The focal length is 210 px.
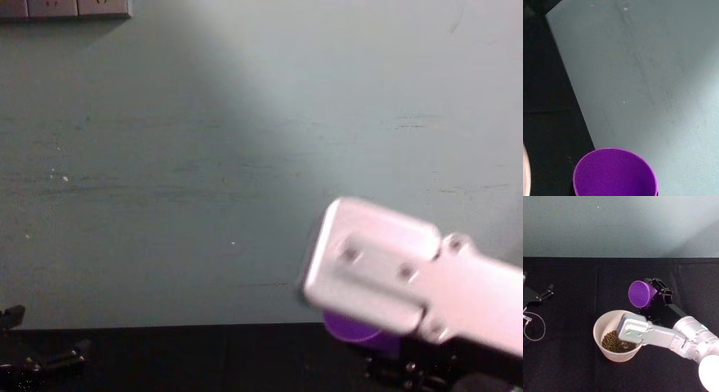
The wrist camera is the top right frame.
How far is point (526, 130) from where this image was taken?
0.323 metres

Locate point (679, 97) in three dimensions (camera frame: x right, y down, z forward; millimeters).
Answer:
(196, 0, 742)

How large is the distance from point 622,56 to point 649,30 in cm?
13.2

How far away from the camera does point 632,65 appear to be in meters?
0.787

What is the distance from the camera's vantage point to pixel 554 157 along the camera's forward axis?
358mm

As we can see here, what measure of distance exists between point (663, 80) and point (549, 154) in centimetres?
51.4

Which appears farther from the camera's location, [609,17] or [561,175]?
[609,17]

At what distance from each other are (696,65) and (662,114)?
0.652 feet

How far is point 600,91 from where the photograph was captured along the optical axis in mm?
821

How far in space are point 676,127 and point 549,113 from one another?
0.484 metres

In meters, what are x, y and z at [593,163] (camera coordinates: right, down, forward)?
(-0.021, 0.050, 0.157)

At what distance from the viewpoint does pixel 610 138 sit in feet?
2.655

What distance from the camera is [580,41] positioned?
848 mm

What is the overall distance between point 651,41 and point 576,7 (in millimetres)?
345

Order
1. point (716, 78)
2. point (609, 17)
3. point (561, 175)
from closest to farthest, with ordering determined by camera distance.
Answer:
point (561, 175), point (716, 78), point (609, 17)

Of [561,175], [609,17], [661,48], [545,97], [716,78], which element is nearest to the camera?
[561,175]

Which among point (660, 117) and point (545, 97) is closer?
point (545, 97)

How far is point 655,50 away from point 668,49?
4.5 centimetres

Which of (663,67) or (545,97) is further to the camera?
(663,67)

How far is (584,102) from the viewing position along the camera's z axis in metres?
0.840

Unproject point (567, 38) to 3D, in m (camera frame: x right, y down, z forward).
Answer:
(-0.225, -0.247, 0.865)

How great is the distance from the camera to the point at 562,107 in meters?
0.445

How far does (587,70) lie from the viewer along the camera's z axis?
83.7 cm
